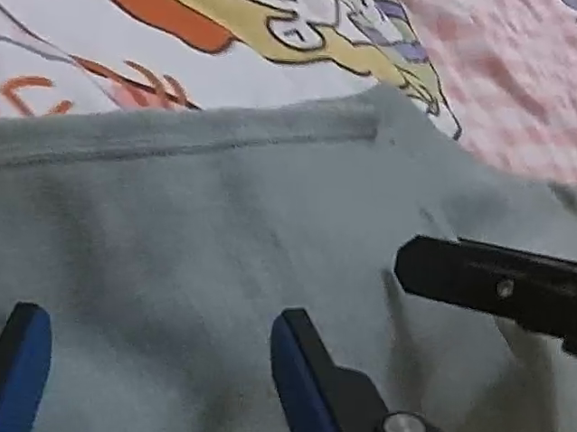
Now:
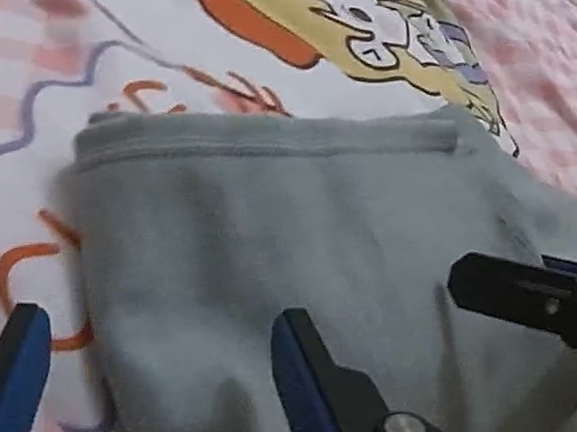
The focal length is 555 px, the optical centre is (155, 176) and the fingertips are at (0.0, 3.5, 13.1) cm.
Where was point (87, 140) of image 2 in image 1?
out of view
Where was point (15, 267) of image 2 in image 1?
out of view
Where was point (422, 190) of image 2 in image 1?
[341, 180]
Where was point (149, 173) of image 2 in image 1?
[7, 184]
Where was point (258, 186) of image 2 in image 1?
[133, 191]
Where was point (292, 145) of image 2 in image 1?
[179, 142]
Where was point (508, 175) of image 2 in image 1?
[444, 161]
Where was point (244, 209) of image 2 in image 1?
[118, 216]
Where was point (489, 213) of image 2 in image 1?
[420, 201]
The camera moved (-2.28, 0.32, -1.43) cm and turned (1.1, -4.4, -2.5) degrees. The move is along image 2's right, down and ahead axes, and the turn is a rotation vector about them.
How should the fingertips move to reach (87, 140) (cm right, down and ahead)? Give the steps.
Match in image 1: out of view, so can't triangulate
Depth ≈ 15.2 cm
Right of the camera = (x - centre x) · depth / focal length = (87 - 155) · 15.2 / 555 = -1.9 cm
Down from the camera = (y - centre y) · depth / focal length = (140 - 176) · 15.2 / 555 = -1.0 cm
From the fingertips = (right, down, depth) - fingertips = (-1.9, -1.0, 15.2) - (0.0, 3.5, 13.1) = (-1.9, -4.5, 2.1) cm
Between the fingers? no
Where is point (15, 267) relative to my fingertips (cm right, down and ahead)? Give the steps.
Match in image 1: out of view, so can't triangulate
Depth ≈ 13.8 cm
Right of the camera = (x - centre x) · depth / focal length = (15 - 155) · 13.8 / 555 = -3.5 cm
Down from the camera = (y - centre y) · depth / focal length = (267 - 176) · 13.8 / 555 = 2.3 cm
From the fingertips = (right, down, depth) - fingertips = (-3.5, 2.3, 13.8) - (0.0, 3.5, 13.1) = (-3.5, -1.2, 0.7) cm
Between the fingers? maybe
